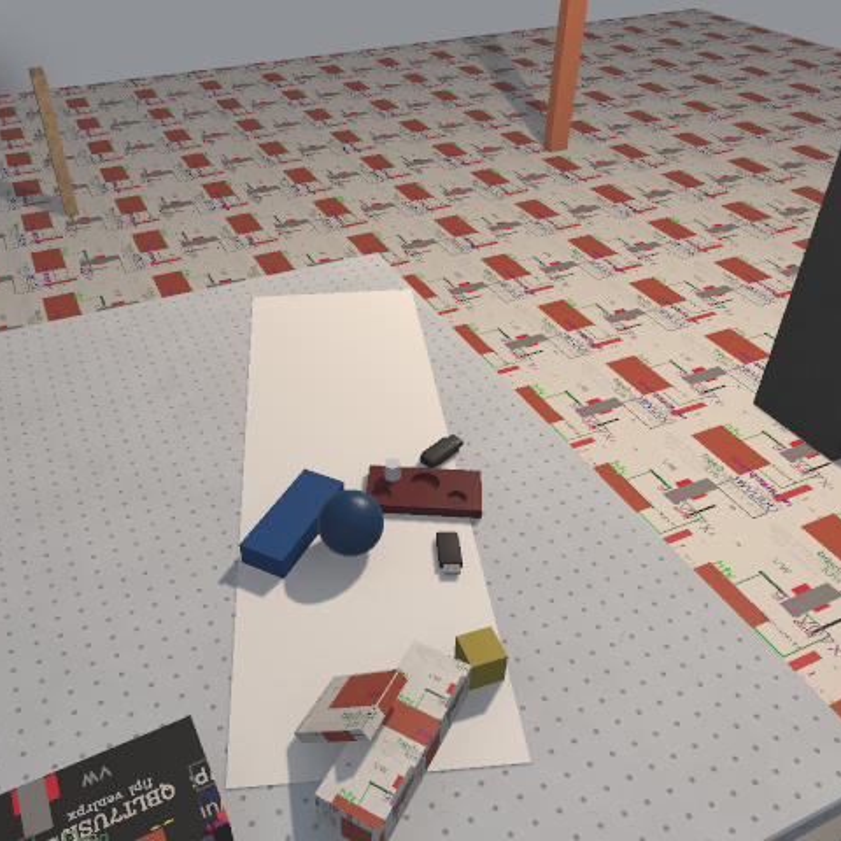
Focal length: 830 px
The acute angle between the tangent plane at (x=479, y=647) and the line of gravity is 90 degrees.
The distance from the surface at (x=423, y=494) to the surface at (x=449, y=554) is 2.9 inches.
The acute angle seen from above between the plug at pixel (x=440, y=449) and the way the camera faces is 41 degrees.
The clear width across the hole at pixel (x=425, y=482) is 1.1 inches.
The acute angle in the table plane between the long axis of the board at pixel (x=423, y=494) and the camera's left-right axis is 2 degrees.
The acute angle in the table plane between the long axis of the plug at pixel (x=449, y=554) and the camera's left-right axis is 86 degrees.
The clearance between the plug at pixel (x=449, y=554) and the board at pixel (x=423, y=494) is 1.0 inches.
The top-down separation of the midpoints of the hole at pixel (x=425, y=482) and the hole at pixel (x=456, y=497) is 1.4 inches.
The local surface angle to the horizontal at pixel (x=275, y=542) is 0 degrees.
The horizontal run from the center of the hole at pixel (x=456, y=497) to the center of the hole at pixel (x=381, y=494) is 2.7 inches.
